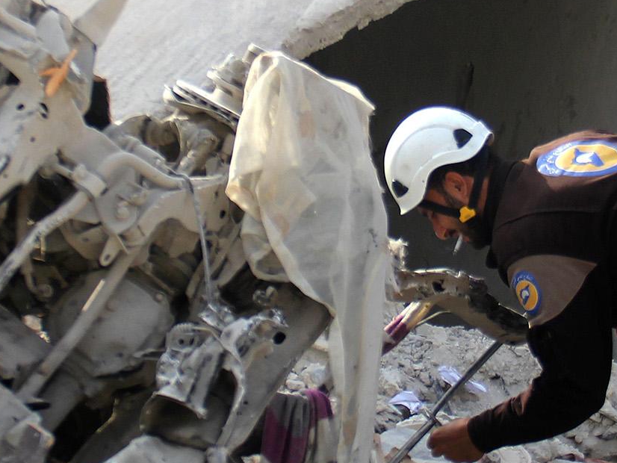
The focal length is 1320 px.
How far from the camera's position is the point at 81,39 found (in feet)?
8.74

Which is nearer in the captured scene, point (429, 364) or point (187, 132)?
point (187, 132)

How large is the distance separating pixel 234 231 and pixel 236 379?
35 cm

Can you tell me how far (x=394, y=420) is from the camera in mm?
4926

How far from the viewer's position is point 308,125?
9.04 ft

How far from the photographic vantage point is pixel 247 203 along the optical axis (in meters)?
2.74

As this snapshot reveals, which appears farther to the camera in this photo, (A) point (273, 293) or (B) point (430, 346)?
(B) point (430, 346)

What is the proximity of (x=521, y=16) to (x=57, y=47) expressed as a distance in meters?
4.75

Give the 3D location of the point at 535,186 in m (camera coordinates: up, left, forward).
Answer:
(0.11, -0.55, 3.26)

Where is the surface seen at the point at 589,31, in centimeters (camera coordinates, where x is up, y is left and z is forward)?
(94, -132, 635)

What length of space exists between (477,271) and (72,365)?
16.7ft

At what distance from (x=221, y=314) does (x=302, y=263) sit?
0.20m

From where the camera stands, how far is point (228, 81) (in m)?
2.96

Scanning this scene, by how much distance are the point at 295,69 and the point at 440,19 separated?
5.18m

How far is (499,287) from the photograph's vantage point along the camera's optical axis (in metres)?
7.31

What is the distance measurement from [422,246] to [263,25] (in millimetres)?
3406

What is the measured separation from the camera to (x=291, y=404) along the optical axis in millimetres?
2999

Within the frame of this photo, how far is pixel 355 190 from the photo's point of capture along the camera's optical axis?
283cm

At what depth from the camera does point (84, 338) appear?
2.73 m

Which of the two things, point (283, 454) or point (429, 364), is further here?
point (429, 364)

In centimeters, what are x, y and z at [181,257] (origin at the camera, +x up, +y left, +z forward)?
(-6, 27, 283)
